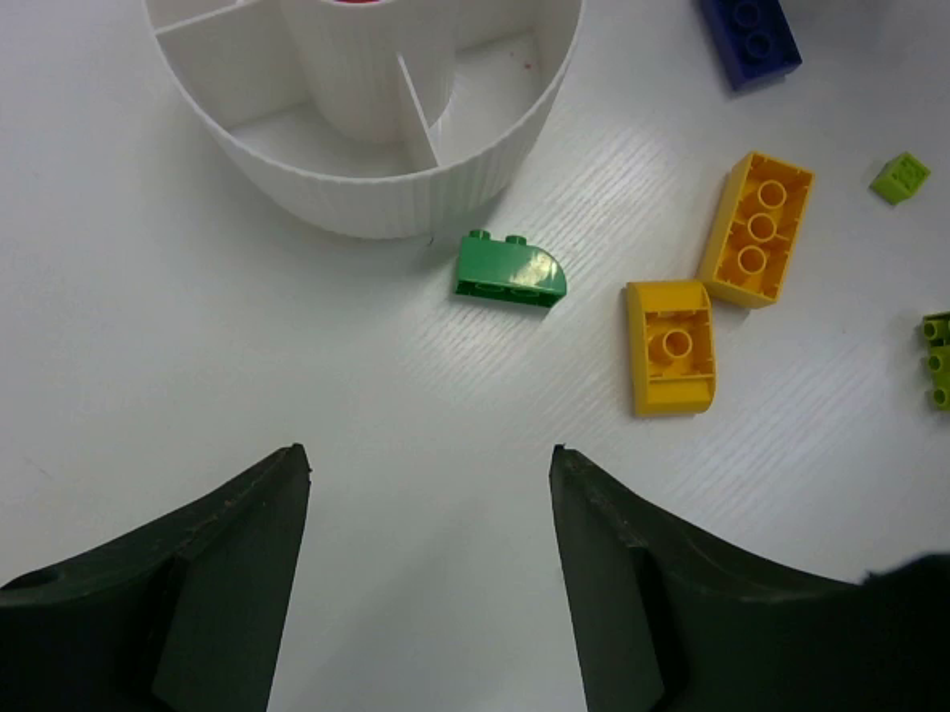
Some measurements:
Suppose the lime studded plastic brick at column 901, row 180 moved straight down the image without any sideways drift. Would it end up in the left half of the frame? -> no
Which direction, left or right, do you sweep the lime studded plastic brick at column 901, row 180 to get it closer to the gripper, as the camera sees it? -> left
